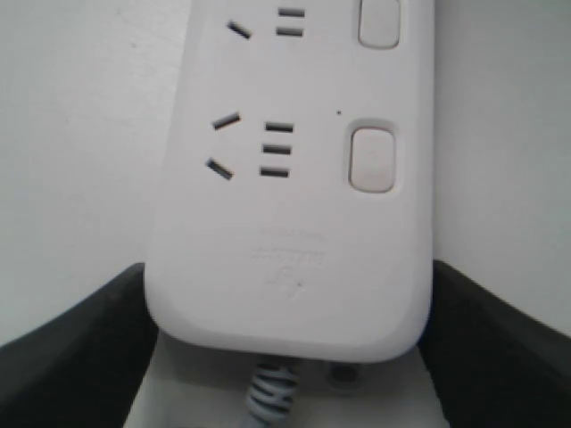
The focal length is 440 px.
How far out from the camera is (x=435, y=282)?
10.9 cm

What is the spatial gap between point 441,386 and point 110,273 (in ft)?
0.324

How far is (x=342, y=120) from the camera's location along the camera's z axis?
120 mm

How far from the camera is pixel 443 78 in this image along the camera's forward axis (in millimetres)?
154

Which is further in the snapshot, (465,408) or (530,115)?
(530,115)

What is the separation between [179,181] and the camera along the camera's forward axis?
116 mm

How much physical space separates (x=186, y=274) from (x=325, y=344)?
37mm

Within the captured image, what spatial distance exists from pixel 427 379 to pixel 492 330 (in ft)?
0.160

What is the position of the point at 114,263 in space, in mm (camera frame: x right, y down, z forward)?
(-52, 21, 136)

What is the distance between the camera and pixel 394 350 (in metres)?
0.102

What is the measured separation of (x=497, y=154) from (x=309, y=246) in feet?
0.257

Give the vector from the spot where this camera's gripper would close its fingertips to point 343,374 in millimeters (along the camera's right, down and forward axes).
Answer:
(15, 19, 5)

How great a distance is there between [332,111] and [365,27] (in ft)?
0.094

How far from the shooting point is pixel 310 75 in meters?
0.125

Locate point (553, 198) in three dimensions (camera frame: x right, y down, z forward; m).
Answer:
(0.086, 0.001, 0.142)

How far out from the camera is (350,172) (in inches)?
4.56

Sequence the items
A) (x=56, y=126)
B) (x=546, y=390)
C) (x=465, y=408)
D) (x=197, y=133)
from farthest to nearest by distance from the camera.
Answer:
(x=56, y=126) → (x=197, y=133) → (x=465, y=408) → (x=546, y=390)

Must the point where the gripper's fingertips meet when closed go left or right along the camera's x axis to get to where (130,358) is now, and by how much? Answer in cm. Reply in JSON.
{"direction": "left", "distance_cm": 3.8}

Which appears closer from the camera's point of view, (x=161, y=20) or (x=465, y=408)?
(x=465, y=408)

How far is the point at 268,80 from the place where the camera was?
0.125 m

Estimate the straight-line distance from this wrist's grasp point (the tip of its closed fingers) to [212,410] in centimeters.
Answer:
3.6

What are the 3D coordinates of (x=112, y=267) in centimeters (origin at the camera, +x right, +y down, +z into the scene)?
(-5.3, 2.3, 13.6)

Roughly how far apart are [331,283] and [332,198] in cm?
2.2

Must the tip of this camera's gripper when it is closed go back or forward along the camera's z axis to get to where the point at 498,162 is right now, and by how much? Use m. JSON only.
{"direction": "forward", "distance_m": 0.026}

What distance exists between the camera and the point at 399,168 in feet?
0.378

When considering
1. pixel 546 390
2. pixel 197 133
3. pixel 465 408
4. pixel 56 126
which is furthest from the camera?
pixel 56 126
